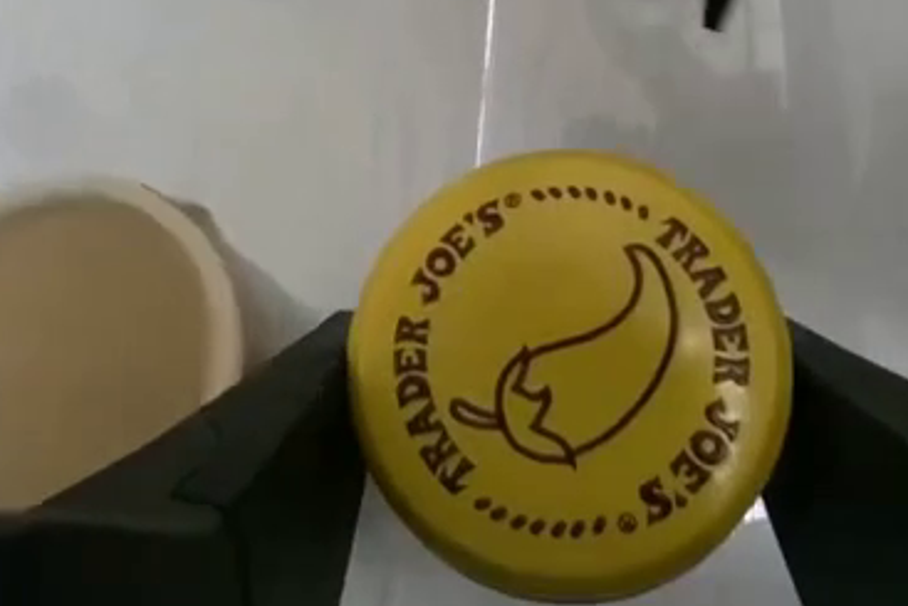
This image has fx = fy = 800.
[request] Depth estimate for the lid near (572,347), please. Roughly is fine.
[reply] Roughly 8 centimetres.
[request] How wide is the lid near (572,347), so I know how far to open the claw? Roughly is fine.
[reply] Roughly 4 centimetres.
